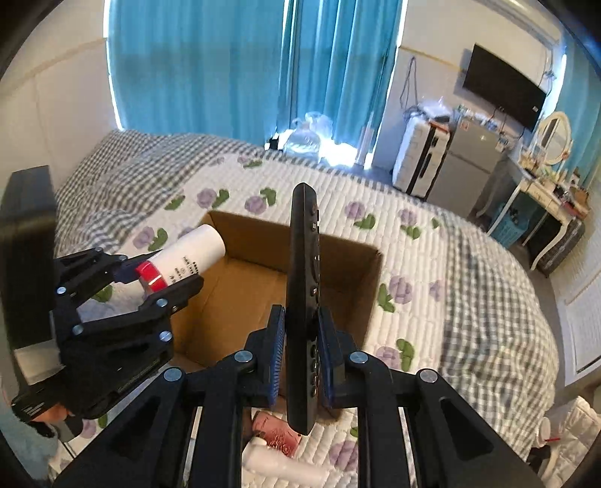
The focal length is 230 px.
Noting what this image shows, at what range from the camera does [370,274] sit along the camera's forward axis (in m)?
0.256

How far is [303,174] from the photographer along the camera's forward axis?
47.5 centimetres

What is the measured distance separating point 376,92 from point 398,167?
2.326 feet

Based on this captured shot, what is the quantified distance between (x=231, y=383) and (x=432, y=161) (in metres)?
1.703

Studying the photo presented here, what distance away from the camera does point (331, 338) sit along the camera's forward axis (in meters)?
0.088

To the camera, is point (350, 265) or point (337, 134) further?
point (337, 134)

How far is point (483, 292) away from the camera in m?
0.324

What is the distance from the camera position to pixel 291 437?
227 millimetres

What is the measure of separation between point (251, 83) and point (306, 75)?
57.3cm

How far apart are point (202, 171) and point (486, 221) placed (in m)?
2.205

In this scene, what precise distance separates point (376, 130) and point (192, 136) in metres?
1.698

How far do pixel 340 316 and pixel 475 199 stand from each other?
1.706 metres

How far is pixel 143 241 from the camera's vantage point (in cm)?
35.2

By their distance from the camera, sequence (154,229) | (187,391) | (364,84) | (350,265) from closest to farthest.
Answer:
1. (187,391)
2. (350,265)
3. (154,229)
4. (364,84)

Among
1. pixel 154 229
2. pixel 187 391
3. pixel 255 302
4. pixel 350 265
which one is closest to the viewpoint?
pixel 187 391

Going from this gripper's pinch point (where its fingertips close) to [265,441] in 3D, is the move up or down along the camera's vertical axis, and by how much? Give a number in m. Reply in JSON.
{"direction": "down", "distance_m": 0.192}

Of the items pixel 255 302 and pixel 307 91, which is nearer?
pixel 255 302

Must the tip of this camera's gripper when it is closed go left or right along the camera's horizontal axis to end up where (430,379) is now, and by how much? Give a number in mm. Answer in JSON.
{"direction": "right", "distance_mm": 42}

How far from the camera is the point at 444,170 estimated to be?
132.1 centimetres

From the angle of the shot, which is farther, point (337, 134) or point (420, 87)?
point (337, 134)

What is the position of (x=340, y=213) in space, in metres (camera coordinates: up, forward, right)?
(0.077, 0.420, 0.072)

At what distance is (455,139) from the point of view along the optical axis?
1129 mm

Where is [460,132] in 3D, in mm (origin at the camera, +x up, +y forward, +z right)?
(797, 1077, 1032)

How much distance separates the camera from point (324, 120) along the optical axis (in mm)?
1762

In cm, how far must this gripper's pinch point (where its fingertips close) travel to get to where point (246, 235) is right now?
18.7

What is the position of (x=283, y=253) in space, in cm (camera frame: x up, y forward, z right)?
(0.1, 30.2, -2.3)

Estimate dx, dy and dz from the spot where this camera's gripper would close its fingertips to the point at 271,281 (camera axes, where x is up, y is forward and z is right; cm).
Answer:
(-0.4, 20.9, -4.7)
